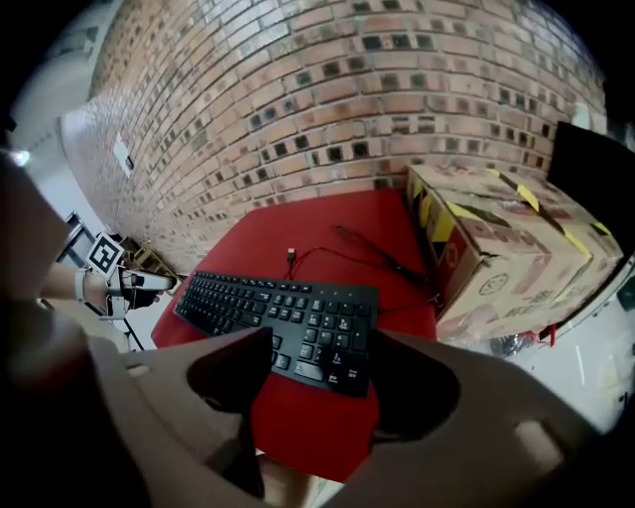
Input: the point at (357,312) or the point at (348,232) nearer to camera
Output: The point at (357,312).
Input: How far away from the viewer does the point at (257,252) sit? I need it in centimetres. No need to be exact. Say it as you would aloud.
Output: Thirty-six centimetres.
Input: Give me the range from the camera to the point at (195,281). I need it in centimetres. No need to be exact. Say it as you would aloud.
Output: Thirty-two centimetres.
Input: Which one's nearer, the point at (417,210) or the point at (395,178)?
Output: The point at (417,210).
